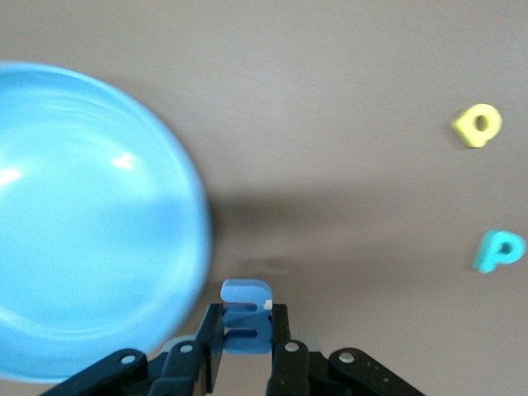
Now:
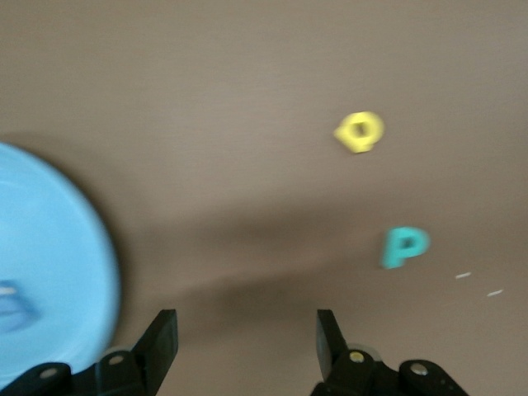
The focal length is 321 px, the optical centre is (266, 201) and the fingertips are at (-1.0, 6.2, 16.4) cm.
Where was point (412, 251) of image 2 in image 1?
[505, 257]
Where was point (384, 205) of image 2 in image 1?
[486, 205]
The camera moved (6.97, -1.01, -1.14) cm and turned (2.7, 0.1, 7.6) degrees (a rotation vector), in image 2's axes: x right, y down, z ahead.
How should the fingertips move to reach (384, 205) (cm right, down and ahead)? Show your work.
In image 1: (486, 205)
Lens distortion: small
Corrected for the turn = (486, 205) rotated by (-2.7, -0.1, -7.6) degrees = (485, 191)
Disparity in x = 485 - 384 = 101 px
Pixels from centre = 485 - 266 = 219 px
Depth = (focal length * move right - pixels from centre * move ahead) / disparity = (321 * 6.97 - 219 * (-1.14)) / 101 = (2237.37 - (-249.66)) / 101 = 2487.03 / 101 = 24.6 cm
Right of the camera = (x - centre x) * depth / focal length = (384 - 266) * 24.6 / 321 = 9.0 cm
Down from the camera = (y - centre y) * depth / focal length = (205 - 201) * 24.6 / 321 = 0.3 cm
From the fingertips = (right, down, depth) - fingertips = (9.0, 0.3, 24.6) - (-1.0, 6.2, 16.4) = (10.0, -5.9, 8.2) cm
Would the fingertips close on that exact spot? no
